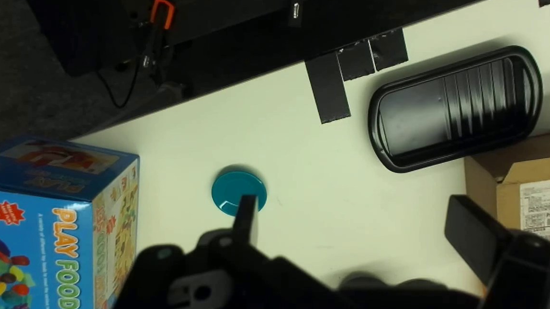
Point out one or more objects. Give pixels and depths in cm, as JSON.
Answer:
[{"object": "blue disc", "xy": [236, 188], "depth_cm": 62.5}, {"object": "black rectangular tray", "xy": [415, 118], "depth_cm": 56.1}, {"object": "play food box", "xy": [36, 257], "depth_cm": 52.0}]

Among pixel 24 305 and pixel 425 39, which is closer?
pixel 425 39

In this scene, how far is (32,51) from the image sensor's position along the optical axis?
151.4 cm

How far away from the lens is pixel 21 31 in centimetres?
148.2

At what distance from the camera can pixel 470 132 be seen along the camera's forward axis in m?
0.56

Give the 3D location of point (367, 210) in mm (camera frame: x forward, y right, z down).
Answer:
(636, 170, 103)

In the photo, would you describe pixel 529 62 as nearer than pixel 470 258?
No

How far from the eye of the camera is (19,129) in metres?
1.65

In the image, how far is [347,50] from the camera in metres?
0.54

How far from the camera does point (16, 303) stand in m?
0.56

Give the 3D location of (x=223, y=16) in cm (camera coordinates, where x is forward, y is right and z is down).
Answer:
(56.1, -8.1, -21.7)

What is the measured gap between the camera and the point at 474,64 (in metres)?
0.51

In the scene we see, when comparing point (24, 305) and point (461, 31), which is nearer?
point (461, 31)

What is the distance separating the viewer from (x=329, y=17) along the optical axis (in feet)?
1.98

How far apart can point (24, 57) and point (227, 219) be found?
1.41m

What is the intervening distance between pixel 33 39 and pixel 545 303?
1843 mm

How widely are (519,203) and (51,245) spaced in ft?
2.19

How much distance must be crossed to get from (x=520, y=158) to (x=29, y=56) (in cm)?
177.7
